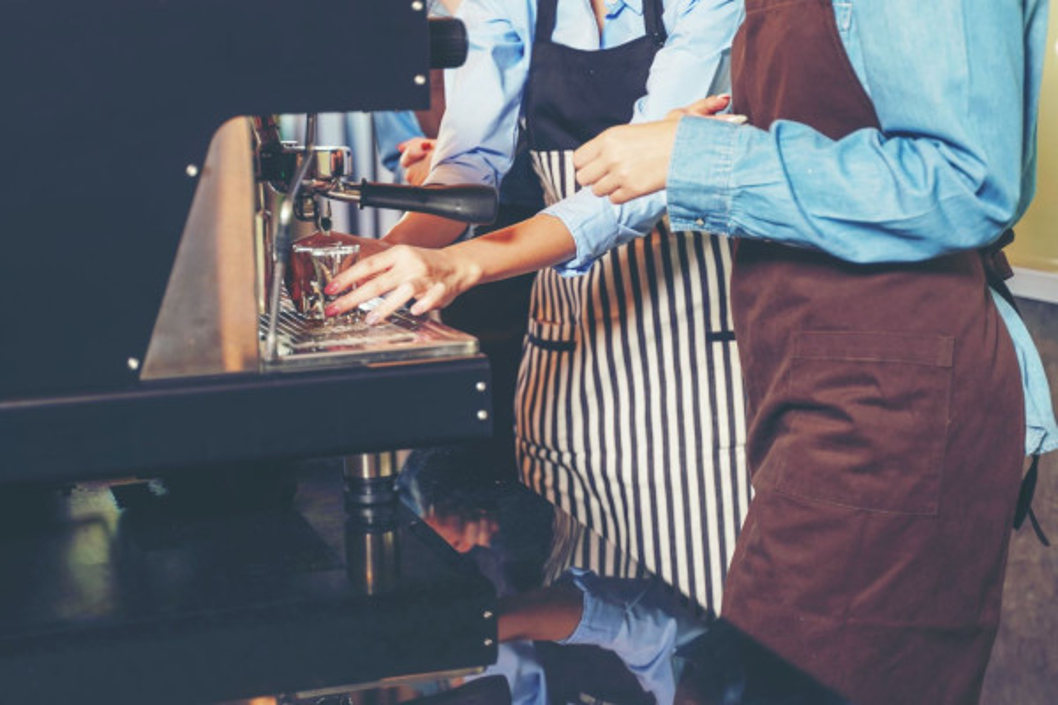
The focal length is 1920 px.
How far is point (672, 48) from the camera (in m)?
2.166
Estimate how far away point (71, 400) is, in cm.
148.8
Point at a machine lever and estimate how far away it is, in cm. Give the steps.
Position in the image: (424, 200)
Endpoints: (325, 192), (498, 205)
Apparent span = √((498 − 325)² + (205 − 192)²) = 173 px
Real span ≈ 15.2 cm
Distance = focal length × real span ÷ apparent span = 1920 × 15.2 ÷ 173 = 168.7 cm
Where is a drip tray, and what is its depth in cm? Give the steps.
Position in the image: (360, 341)
Endpoints: (260, 341), (476, 341)
Apparent span = 476 − 260 = 216 px
Real span ≈ 18.2 cm
Distance = focal length × real span ÷ apparent span = 1920 × 18.2 ÷ 216 = 161.8 cm
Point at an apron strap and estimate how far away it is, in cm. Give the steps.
Position in the image: (998, 282)
Endpoints: (998, 240), (1044, 543)
Apparent span = √((1044 − 998)² + (543 − 240)²) = 306 px
Real span ≈ 29.4 cm
Distance = focal length × real span ÷ apparent span = 1920 × 29.4 ÷ 306 = 184.5 cm
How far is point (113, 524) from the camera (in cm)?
169.4
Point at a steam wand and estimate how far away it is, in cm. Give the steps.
Position in the image: (286, 238)
Endpoints: (265, 356), (309, 115)
Apparent span = √((309 − 265)² + (356 − 115)²) = 245 px
Real span ≈ 20.0 cm
Distance = focal length × real span ÷ apparent span = 1920 × 20.0 ÷ 245 = 156.7 cm
